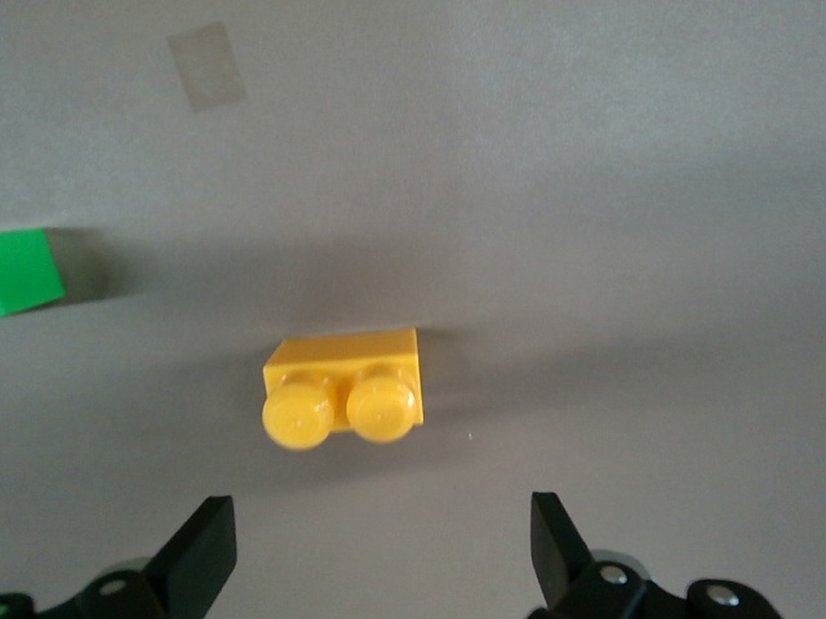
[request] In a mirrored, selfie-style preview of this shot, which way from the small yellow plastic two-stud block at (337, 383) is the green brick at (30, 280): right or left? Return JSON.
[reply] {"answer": "right"}
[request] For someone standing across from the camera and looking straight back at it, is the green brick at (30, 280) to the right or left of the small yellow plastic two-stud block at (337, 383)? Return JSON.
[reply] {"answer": "right"}
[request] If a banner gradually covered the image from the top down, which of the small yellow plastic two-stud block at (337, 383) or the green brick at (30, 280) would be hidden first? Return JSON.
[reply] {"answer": "the green brick"}
